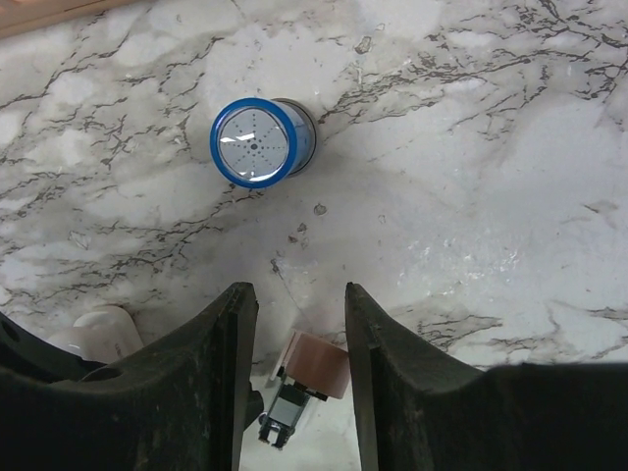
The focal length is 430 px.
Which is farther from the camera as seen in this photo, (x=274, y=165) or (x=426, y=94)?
(x=426, y=94)

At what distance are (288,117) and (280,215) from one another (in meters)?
0.08

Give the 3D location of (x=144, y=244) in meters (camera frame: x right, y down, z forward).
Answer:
(-0.083, 0.005, 0.208)

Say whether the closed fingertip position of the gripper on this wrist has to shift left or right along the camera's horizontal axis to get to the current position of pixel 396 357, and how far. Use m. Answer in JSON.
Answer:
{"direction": "right", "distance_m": 0.021}

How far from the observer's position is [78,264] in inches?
8.43

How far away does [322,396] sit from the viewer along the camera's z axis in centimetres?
20.0

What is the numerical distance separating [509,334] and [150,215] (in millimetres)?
182

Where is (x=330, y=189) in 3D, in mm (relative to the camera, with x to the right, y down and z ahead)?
(7, -21, 194)

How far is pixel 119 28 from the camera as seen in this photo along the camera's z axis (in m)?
0.18

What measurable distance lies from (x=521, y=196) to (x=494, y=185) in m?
0.01

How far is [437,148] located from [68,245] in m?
0.18

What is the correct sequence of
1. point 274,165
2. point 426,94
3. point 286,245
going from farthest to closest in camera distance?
point 286,245
point 426,94
point 274,165

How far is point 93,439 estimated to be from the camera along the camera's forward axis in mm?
48

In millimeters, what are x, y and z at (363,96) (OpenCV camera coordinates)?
(21, -60, 183)

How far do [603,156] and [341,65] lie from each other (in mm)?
118

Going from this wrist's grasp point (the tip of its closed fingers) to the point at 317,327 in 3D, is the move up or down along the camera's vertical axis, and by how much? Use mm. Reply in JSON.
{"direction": "down", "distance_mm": 26}

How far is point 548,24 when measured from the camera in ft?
0.56

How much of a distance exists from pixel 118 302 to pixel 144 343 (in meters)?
0.03

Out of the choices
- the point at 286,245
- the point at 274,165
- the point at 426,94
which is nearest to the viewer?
the point at 274,165

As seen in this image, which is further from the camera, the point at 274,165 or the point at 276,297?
the point at 276,297

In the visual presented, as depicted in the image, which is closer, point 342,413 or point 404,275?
point 404,275

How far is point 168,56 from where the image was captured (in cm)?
18.6

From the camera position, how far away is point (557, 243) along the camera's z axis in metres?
0.19

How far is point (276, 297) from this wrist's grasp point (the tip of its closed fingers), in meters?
0.06

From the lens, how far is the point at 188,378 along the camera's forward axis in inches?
2.86

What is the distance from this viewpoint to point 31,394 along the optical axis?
38 millimetres

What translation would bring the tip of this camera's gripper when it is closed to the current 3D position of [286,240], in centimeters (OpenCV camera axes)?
(-0.8, -1.7, 5.2)
